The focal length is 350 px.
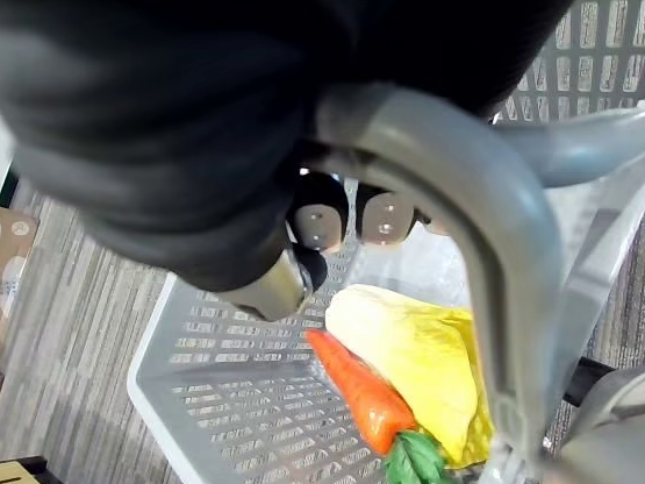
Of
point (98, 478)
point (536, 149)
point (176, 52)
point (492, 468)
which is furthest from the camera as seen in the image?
point (98, 478)

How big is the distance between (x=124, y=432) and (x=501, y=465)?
36.50 inches

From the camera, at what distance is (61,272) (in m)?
1.035

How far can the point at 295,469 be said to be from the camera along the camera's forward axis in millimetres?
258

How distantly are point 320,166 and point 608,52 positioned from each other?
0.796 feet

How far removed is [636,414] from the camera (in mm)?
178

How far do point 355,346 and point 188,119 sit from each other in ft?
0.983

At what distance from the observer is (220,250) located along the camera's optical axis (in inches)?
2.58

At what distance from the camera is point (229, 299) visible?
0.088 metres

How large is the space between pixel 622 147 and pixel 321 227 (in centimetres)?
7.3

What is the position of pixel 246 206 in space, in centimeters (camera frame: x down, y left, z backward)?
(-0.6, 1.3, -6.1)

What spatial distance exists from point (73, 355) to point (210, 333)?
86.7 centimetres

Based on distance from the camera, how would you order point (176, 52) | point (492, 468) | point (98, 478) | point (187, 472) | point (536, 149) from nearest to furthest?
point (176, 52) < point (536, 149) < point (492, 468) < point (187, 472) < point (98, 478)

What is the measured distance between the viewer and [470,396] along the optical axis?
250 millimetres

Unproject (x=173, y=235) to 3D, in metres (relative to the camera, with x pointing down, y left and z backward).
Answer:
(-0.001, 0.026, -0.061)

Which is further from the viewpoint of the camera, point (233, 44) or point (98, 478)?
point (98, 478)

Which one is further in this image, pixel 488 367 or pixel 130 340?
pixel 130 340

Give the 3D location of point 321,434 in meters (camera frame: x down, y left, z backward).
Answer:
(0.166, 0.001, -0.295)

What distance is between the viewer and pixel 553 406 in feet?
0.388

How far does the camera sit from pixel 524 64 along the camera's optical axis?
6.5 cm

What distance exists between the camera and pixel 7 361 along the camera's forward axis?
104.4 cm

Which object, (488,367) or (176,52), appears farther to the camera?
(488,367)

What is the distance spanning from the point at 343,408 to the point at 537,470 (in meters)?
0.245
